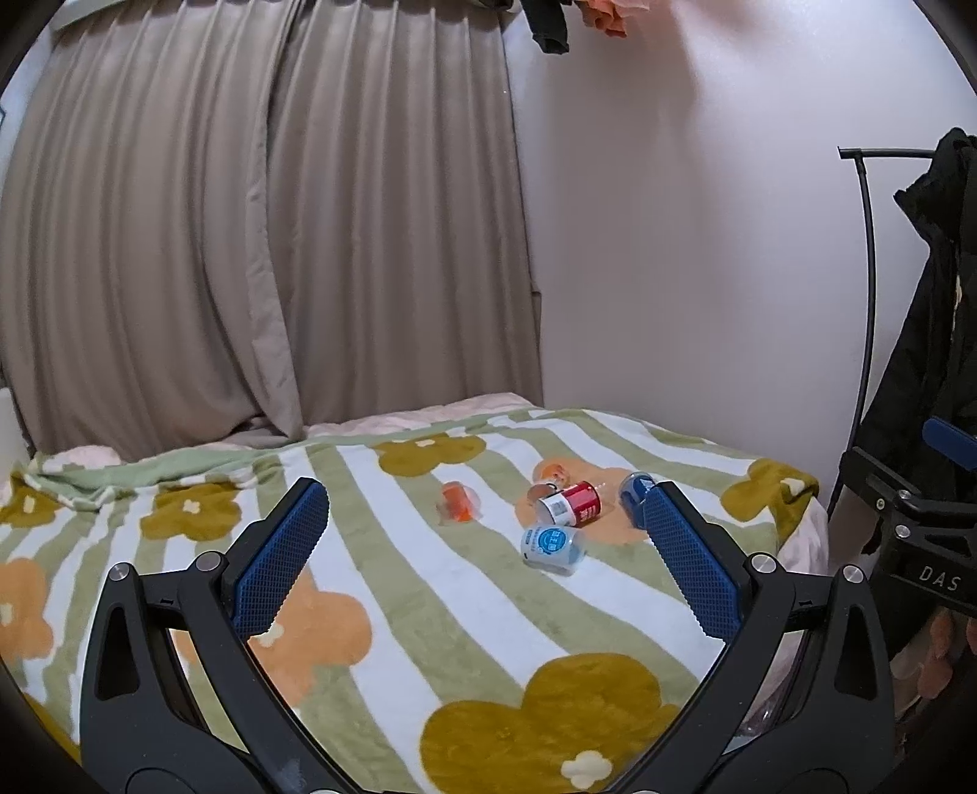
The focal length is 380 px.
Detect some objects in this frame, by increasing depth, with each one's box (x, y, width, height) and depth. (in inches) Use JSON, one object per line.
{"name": "clear jar with blue label", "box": [521, 525, 65, 50], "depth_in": 17.0}
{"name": "blue can", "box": [619, 472, 37, 55], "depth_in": 20.9}
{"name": "red and white can", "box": [536, 481, 65, 46], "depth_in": 21.0}
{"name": "grey curtain", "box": [269, 0, 272, 424], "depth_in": 46.6}

